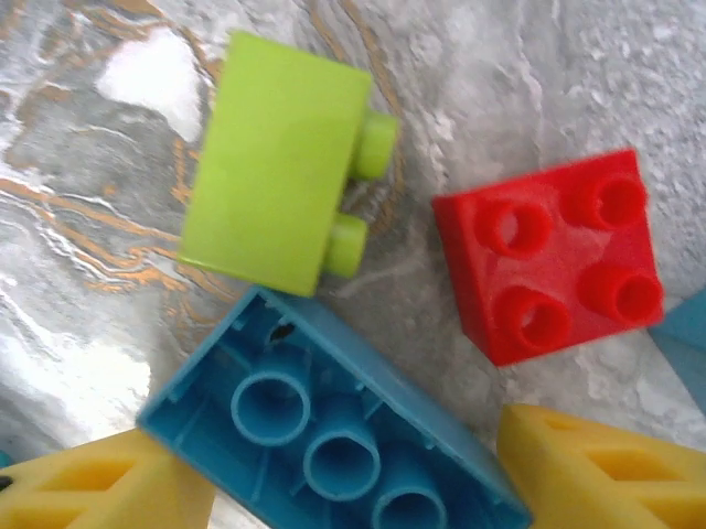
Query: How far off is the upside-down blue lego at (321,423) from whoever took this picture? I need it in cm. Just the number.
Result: 7.2
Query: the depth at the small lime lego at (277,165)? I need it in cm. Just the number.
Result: 5.7
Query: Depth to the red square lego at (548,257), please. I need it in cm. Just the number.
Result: 7.4
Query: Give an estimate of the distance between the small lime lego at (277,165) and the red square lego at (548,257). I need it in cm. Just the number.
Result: 4.8
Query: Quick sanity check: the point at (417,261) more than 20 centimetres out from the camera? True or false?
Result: False
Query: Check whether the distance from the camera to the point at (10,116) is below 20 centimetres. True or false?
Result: True
